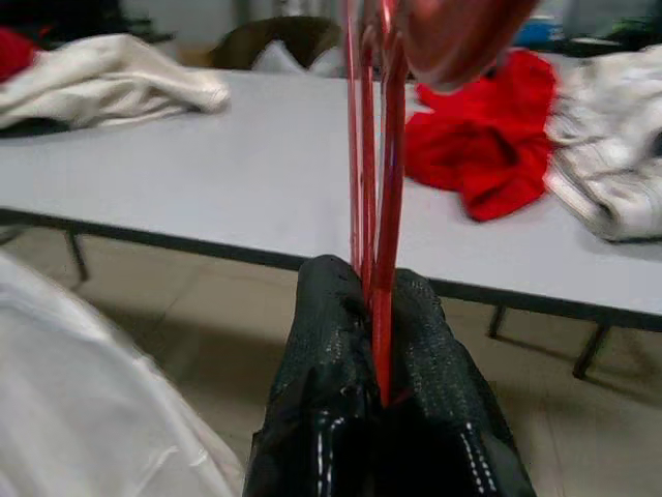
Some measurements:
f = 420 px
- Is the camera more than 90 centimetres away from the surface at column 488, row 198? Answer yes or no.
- No
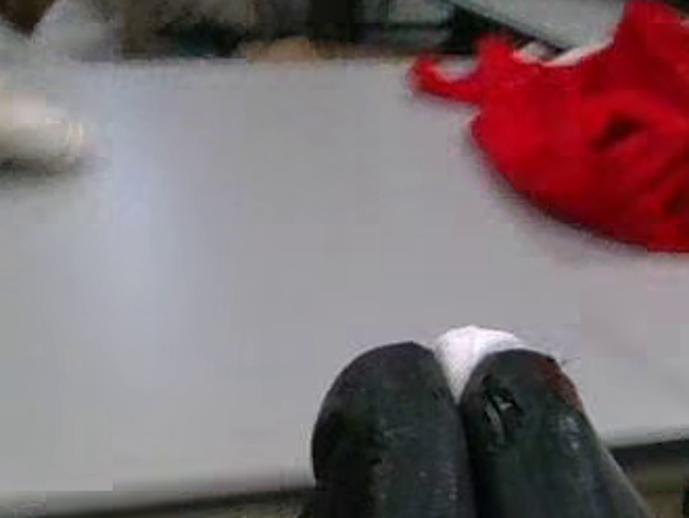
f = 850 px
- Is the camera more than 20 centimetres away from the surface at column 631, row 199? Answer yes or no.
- Yes
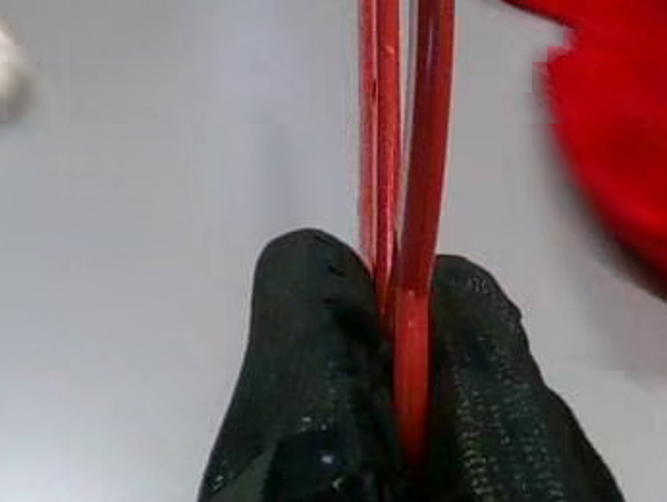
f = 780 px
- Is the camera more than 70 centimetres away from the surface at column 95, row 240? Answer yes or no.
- No
